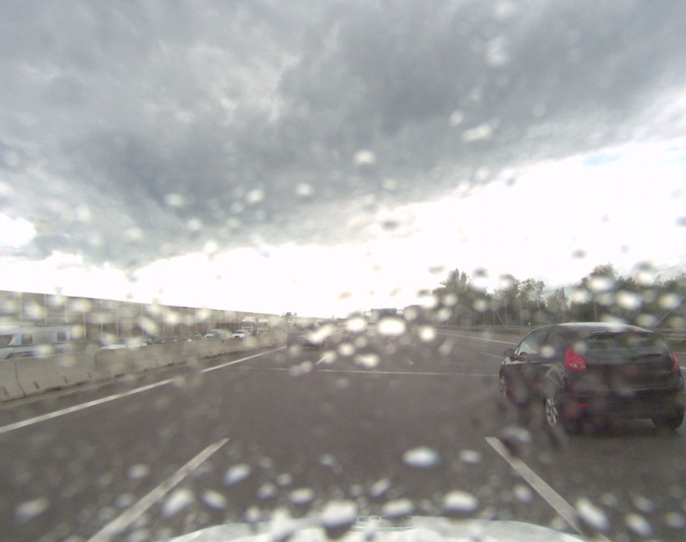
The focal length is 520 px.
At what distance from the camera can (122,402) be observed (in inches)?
420

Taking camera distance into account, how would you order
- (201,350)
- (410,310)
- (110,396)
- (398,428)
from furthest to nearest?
1. (410,310)
2. (201,350)
3. (110,396)
4. (398,428)

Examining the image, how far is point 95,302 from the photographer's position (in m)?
66.9

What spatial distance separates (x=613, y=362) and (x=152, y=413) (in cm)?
748

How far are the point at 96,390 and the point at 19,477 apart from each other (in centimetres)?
790

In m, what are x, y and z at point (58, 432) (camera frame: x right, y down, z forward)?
(-4.15, 2.34, 7.60)

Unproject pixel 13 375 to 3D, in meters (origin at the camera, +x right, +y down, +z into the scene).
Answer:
(-6.82, 2.16, 10.97)

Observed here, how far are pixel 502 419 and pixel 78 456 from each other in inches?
230

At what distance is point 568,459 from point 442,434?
176 cm

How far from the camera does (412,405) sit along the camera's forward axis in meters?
9.21

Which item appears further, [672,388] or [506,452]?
[506,452]

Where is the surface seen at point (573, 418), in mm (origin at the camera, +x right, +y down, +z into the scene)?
(2778, 1742, 6001)

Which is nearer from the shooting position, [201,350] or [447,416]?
[447,416]

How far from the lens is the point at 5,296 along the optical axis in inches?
1980

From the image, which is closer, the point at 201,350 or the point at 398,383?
the point at 398,383

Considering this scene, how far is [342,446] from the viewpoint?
6.21m

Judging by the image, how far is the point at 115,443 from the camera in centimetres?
675

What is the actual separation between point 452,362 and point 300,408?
1039cm

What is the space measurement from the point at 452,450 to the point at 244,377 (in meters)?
10.0

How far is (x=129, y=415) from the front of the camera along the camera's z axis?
29.7ft

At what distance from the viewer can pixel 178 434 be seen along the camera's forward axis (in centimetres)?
732

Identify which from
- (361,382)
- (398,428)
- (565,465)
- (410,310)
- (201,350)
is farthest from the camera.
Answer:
(410,310)

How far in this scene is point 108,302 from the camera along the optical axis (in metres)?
70.0
